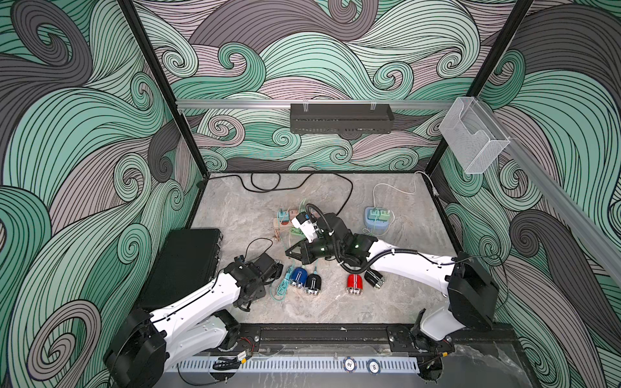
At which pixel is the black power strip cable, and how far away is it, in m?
(267, 182), 1.203 m
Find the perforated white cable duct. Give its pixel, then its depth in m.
(330, 364), 0.713 m
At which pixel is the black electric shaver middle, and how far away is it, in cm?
(313, 284), 83.5 cm
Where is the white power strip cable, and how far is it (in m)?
(436, 192), 1.189 m
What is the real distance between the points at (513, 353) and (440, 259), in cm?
56.4
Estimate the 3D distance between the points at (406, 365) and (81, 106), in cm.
114.6
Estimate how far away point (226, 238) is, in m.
0.991
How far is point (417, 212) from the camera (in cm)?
107.2
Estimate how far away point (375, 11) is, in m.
0.750
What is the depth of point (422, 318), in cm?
65.4
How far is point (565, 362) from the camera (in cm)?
61.8
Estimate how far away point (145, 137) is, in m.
0.829
